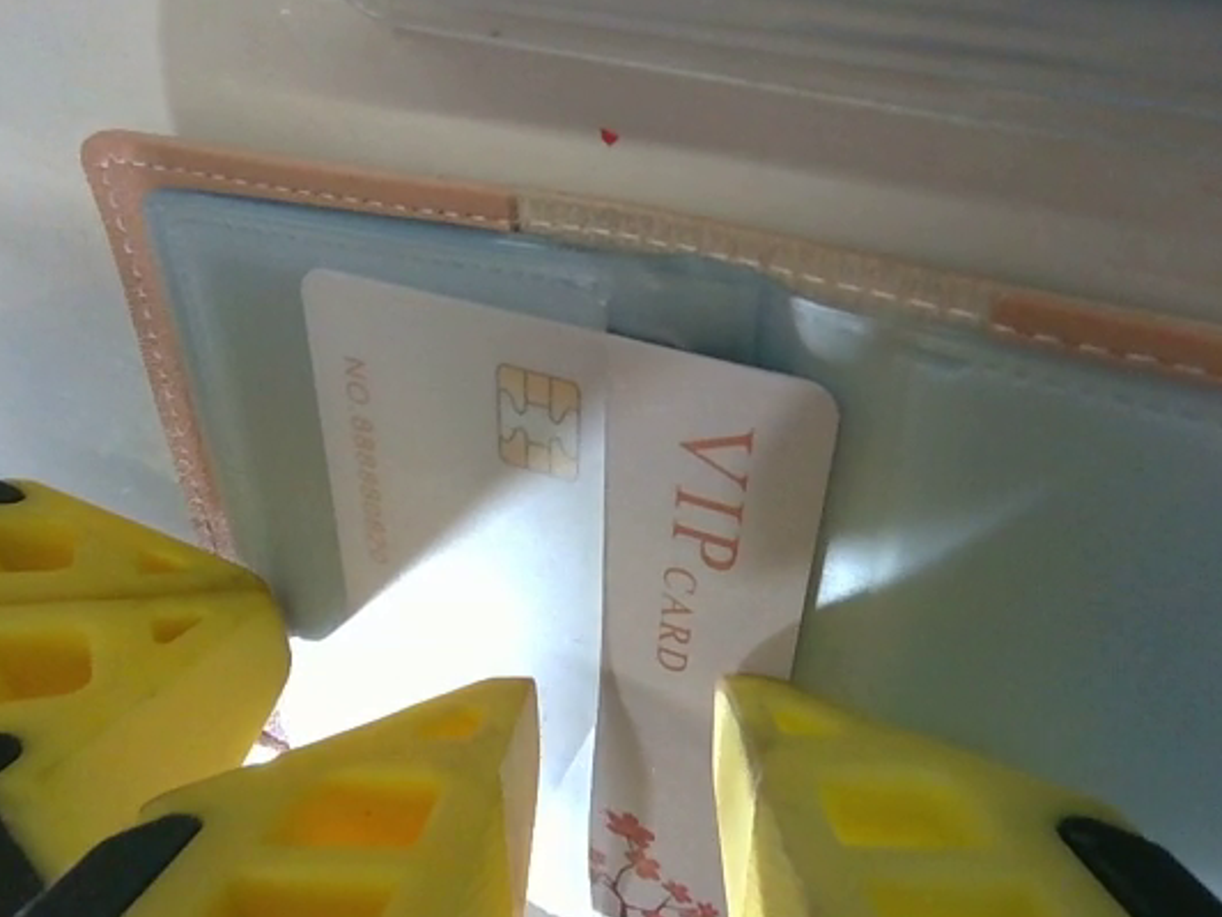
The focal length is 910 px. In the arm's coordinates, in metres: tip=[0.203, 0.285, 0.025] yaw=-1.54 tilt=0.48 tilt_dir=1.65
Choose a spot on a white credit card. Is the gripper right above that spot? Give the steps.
White credit card: pixel (690, 472)
Spot straight below the gripper: (642, 702)
Error right in the picture ≈ 0.004 m
Error up in the picture ≈ 0.029 m
Picture right, in the arm's axes = (cos(yaw), sin(yaw)) = (cos(-1.54), sin(-1.54)) = (0.031, -1.000)
Picture up, in the arm's axes = (-sin(yaw), cos(yaw)) = (1.000, 0.031)
Move = error right × picture right + error up × picture up = 0.004 × (0.031, -1.000) + 0.029 × (1.000, 0.031) = (0.029, -0.003) m
Goal = tip + move = (0.203, 0.285) + (0.029, -0.003) = (0.232, 0.282) m
Length of the move = √(0.029² + (-0.003)²) = 0.029 m
Lined up (within 0.02 m)? 0.029 ≥ 0.02, so no
